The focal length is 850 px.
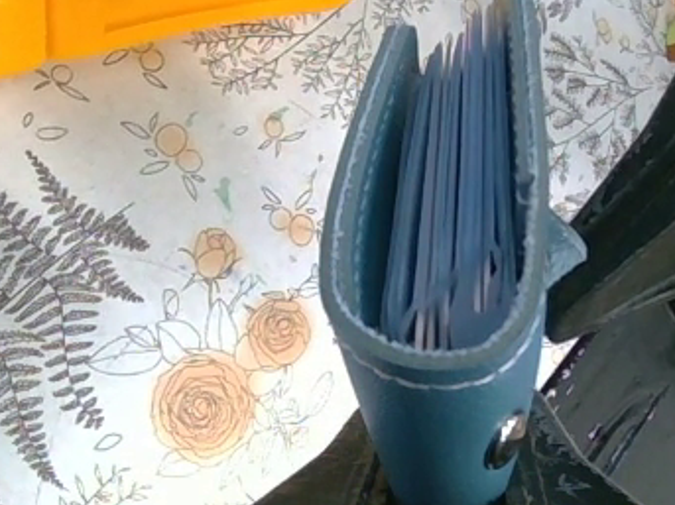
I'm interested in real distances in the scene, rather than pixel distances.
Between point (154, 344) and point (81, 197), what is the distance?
0.184 feet

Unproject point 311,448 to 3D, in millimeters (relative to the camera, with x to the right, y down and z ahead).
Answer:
(-9, 78, 339)

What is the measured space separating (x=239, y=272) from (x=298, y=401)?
56 mm

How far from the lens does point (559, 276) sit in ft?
0.507

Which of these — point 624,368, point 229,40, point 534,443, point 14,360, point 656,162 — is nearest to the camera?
point 534,443

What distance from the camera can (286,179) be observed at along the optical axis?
348 mm

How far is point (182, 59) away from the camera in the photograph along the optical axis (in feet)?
1.087

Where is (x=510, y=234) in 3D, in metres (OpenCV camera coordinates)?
(0.019, -0.002, 0.089)

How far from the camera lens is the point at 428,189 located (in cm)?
9.7

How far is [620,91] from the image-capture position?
470mm

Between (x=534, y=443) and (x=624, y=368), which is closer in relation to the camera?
(x=534, y=443)

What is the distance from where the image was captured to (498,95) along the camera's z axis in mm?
105

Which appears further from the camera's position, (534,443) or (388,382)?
(534,443)

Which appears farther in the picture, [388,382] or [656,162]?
[656,162]

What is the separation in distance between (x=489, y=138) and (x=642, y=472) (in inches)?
15.47

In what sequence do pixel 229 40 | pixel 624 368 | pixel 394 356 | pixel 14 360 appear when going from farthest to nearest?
pixel 624 368, pixel 229 40, pixel 14 360, pixel 394 356

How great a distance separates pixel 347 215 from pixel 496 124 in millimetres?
23

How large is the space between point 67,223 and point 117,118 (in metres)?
0.042

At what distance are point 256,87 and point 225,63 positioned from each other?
0.049 feet

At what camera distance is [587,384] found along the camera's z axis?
0.426 metres

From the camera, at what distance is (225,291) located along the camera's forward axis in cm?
32.8

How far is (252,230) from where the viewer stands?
1.109 ft

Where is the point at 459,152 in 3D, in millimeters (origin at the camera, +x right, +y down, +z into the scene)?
(15, -12, 101)
